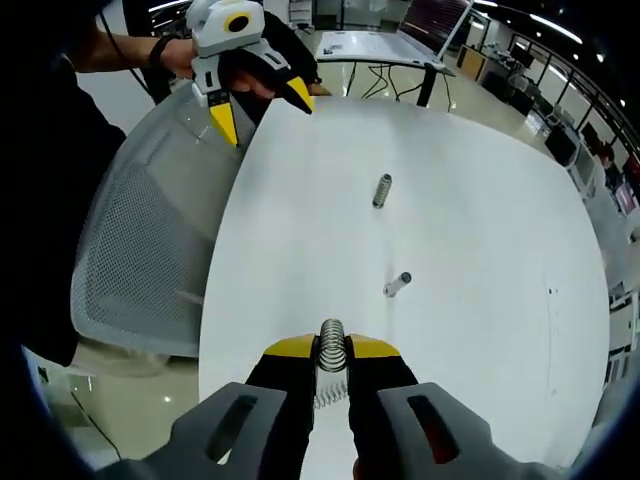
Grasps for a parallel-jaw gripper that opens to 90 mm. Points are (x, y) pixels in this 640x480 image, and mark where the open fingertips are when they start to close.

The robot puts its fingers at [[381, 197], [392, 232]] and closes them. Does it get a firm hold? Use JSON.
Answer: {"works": false, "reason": "finger_hits_object"}

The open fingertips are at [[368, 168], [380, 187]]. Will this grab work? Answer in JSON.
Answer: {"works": false, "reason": "finger_hits_object"}

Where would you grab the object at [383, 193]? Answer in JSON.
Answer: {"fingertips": [[376, 178], [387, 209]]}

